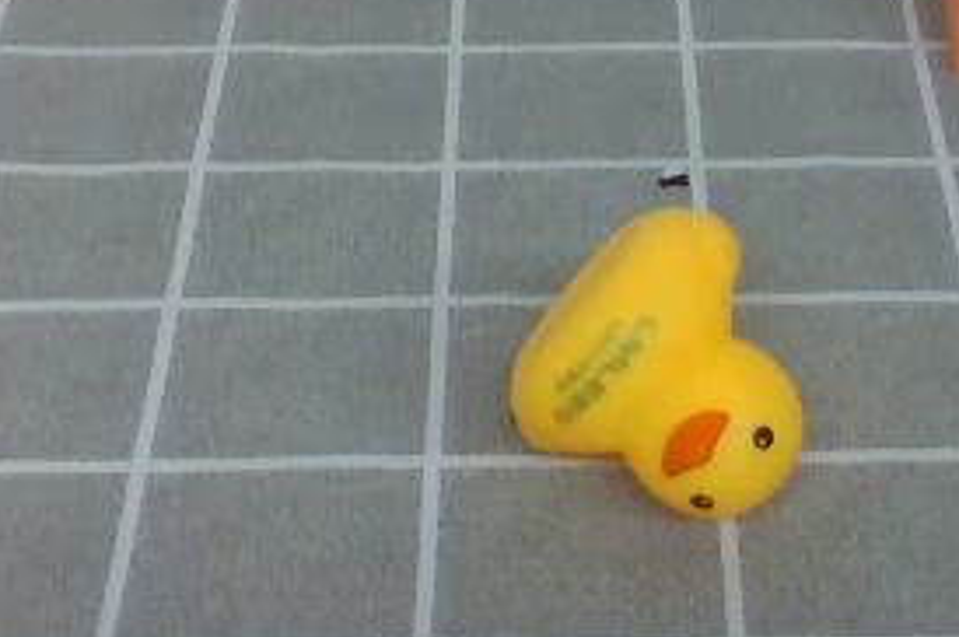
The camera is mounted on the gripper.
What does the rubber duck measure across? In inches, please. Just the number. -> 1.6
